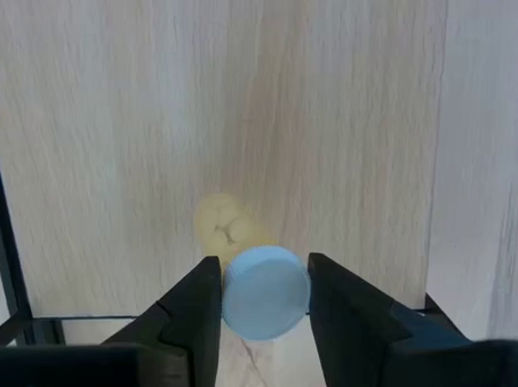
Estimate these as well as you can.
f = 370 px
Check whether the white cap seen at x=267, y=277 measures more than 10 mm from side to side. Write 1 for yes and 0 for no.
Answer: 1
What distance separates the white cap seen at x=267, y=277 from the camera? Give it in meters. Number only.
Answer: 0.097
